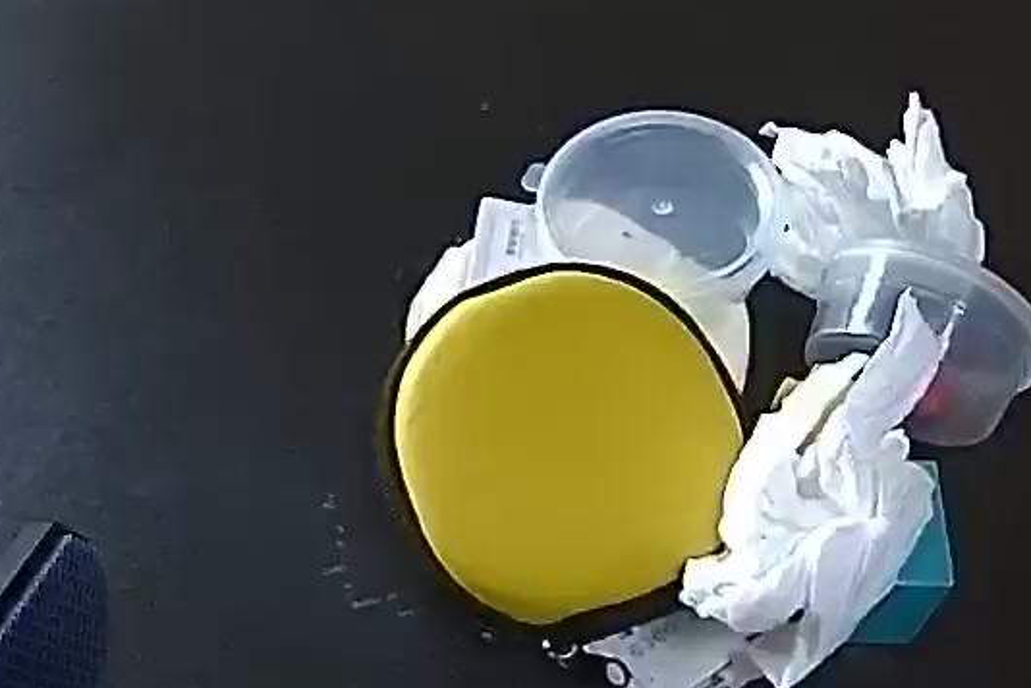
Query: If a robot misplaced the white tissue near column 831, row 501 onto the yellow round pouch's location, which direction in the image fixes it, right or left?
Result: right
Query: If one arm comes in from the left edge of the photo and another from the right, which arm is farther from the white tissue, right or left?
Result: left
